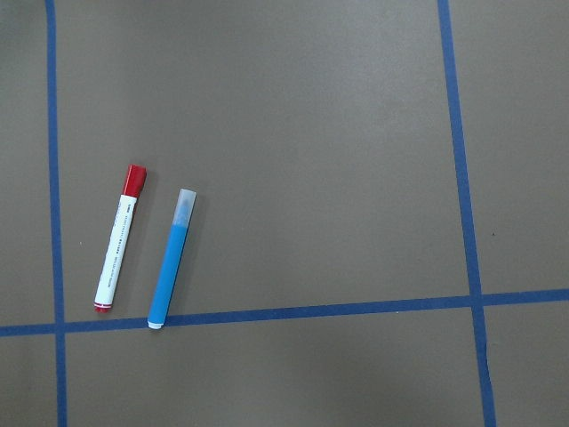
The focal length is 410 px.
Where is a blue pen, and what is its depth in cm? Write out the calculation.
Pixel: (158, 309)
Edge pixels: (154, 328), (188, 191)
Size in pixels = sqrt((188 - 154)^2 + (328 - 191)^2) = 141 px
Physical size: about 13.2 cm
Distance = focal length * physical size / size in pixels = 410 * 13.2 / 141 = 38.4 cm
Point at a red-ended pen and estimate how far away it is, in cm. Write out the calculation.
Pixel: (135, 178)
Edge pixels: (99, 311), (138, 165)
Size in pixels = sqrt((138 - 99)^2 + (311 - 165)^2) = 151 px
Physical size: about 14.3 cm
Distance = focal length * physical size / size in pixels = 410 * 14.3 / 151 = 38.8 cm
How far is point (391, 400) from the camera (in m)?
0.36
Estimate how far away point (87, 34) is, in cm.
42.9
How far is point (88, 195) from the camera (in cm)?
41.2
